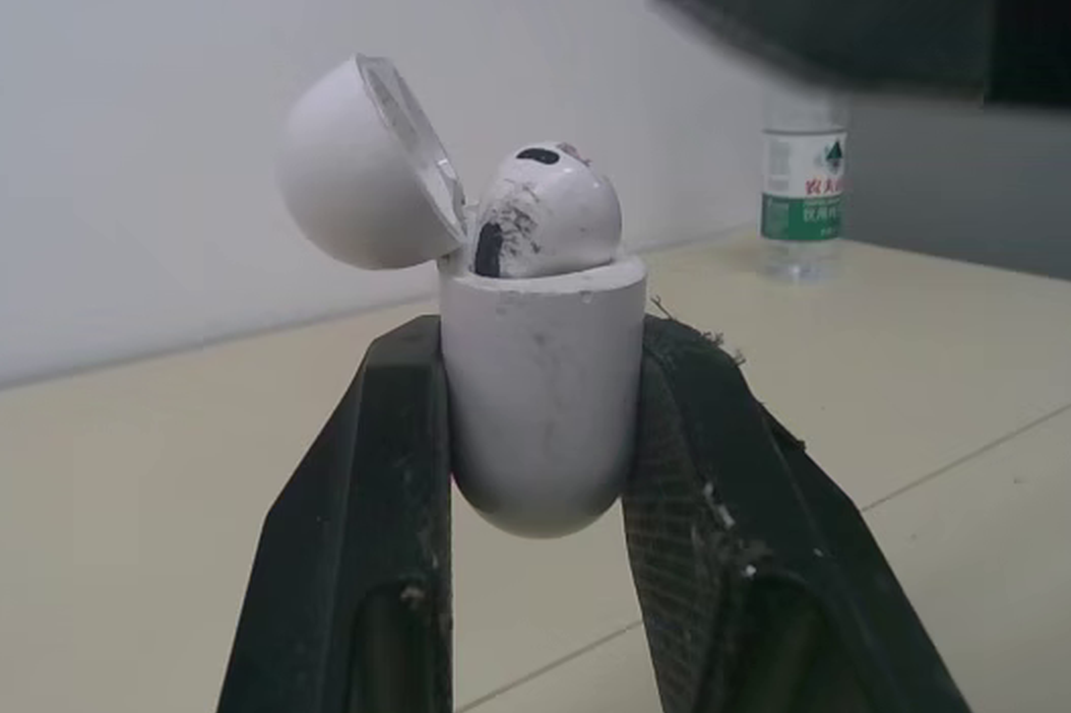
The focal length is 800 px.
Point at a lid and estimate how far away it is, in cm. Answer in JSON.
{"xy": [356, 161], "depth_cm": 7.2}
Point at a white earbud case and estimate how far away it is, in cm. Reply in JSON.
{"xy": [541, 374], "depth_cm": 7.4}
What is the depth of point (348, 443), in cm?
6.9
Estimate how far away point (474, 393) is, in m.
0.077
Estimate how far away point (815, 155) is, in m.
0.659
